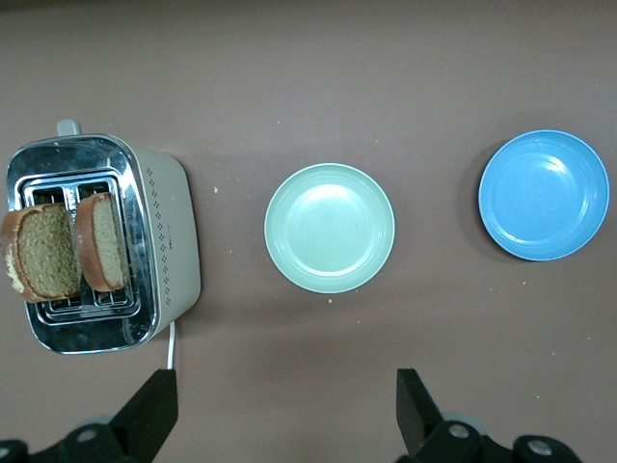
With the gripper opened to 260 mm, will the pale green plate seen at x=329, y=229 fit between the fingers? (Y/N)
Y.
Guess how far the slice seen at x=37, y=240 is from the lens. In mm, please.
Around 391 mm.
Could you figure out which of the toaster and the pale green plate seen at x=329, y=229 is farther away?
The pale green plate.
Find the distance between the blue plate seen at x=545, y=180 and the camera. In mm, please.
Around 571 mm.
